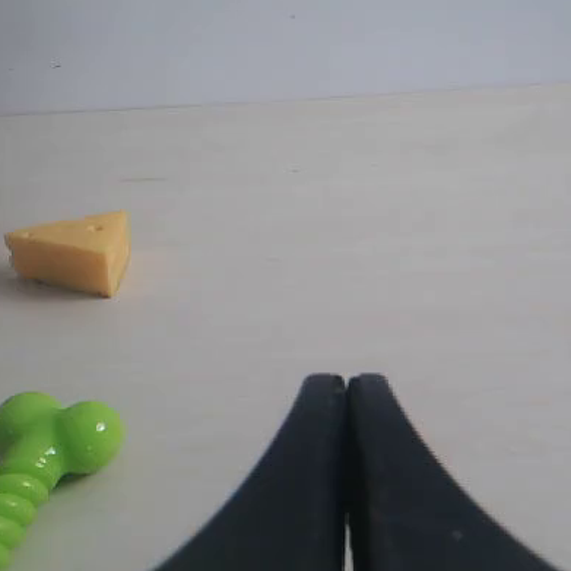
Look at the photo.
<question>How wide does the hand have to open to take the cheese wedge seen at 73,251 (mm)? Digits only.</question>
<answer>42</answer>
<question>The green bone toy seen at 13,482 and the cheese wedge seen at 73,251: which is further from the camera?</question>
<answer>cheese wedge</answer>
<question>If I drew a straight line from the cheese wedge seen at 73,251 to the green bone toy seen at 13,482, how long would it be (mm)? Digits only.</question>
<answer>158</answer>
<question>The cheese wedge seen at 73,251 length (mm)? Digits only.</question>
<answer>70</answer>
